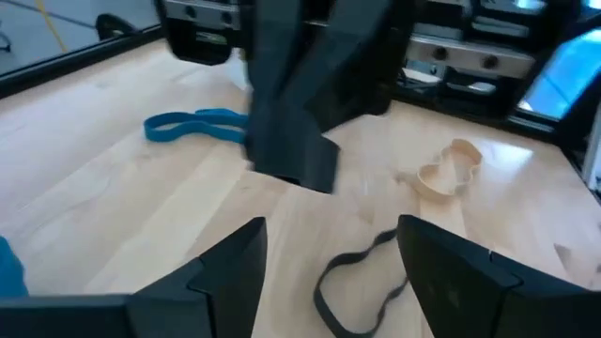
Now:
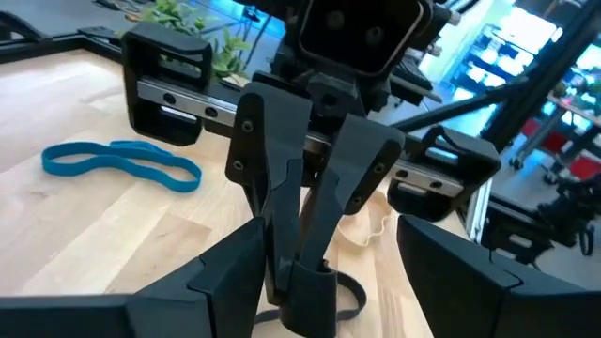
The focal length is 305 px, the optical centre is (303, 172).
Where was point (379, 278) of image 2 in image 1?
[468, 227]
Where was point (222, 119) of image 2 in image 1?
moved
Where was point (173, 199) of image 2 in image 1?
hidden
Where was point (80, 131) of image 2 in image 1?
[171, 105]
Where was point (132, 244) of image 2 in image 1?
[221, 195]
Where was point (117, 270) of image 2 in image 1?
[210, 216]
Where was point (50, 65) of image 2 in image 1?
[144, 53]
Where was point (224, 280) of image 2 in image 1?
on the gripper
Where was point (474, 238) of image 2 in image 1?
[596, 188]
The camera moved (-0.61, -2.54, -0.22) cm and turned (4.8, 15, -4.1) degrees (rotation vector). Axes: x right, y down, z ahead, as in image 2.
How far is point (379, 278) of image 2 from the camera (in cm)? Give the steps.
In image 1: (468, 227)
Lens distortion: small
With the camera's turn undone = (468, 227) rotated by (-4.8, -15, 4.1) degrees = (373, 255)
Shift in y = 255 - 278 = -23 px
Pixels from centre = 255 - 172 = 83 px
Depth = (focal length * move down - pixels from centre * move ahead) / shift = (305 * (-2.54) - 83 * (-0.22)) / (-23) = (-774.7 - (-18.26)) / (-23) = -756.44 / (-23) = 32.9 cm
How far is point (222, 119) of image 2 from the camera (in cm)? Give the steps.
In image 1: it moved, so can't triangulate
Depth: about 15.1 cm
